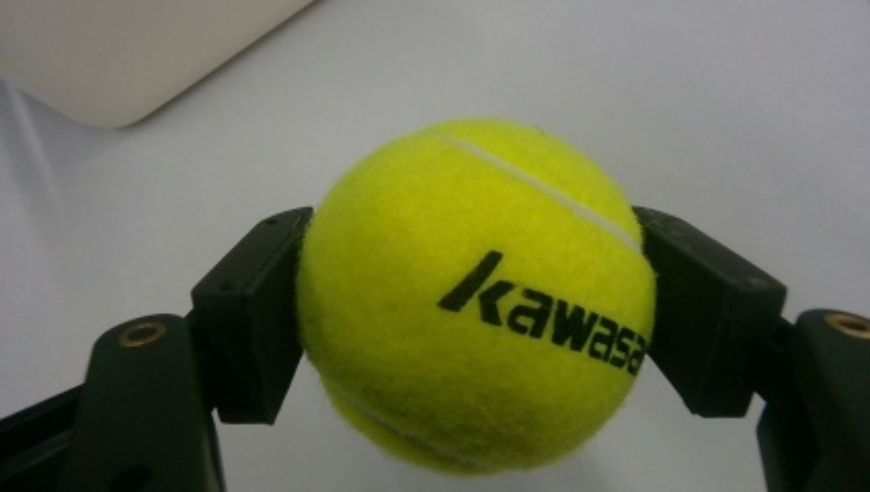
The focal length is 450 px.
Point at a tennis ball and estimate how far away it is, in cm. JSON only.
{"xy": [475, 281], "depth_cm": 6.4}
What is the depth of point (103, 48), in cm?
21.2
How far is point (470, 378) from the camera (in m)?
0.064
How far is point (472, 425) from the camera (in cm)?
6.5
